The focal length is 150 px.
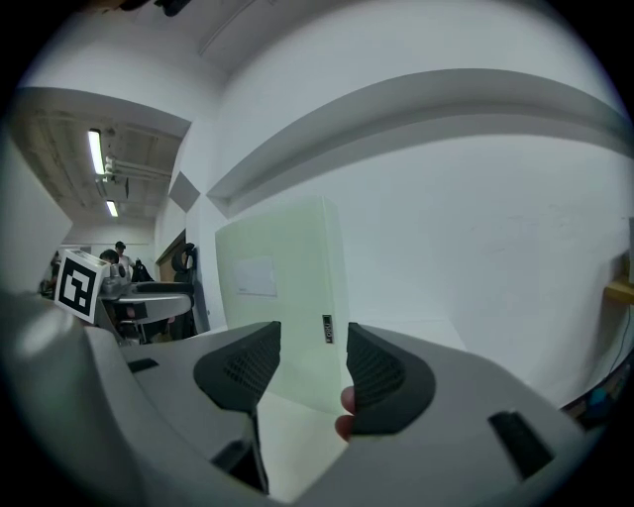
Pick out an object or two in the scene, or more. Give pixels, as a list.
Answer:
- box (286, 297)

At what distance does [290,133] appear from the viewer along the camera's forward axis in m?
0.476

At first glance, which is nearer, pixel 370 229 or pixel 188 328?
pixel 370 229

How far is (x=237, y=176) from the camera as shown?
2.289ft

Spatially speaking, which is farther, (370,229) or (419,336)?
(370,229)

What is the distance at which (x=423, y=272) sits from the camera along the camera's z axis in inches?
15.34

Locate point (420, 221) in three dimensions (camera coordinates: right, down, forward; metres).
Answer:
(0.309, -0.087, 0.391)

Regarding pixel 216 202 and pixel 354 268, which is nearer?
pixel 354 268

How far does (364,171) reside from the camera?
47.2cm

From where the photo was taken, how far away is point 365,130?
458 mm

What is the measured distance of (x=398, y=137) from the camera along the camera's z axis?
40.3cm

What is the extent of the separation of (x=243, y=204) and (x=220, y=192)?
193mm

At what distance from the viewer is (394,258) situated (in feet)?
1.421

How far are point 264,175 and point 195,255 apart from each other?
2.158 ft

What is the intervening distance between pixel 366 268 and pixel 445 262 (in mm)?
245

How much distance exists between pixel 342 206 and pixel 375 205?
11.8cm

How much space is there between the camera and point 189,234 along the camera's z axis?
34.81 inches

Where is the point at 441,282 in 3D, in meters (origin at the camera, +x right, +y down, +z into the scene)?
(0.367, 0.095, 0.362)
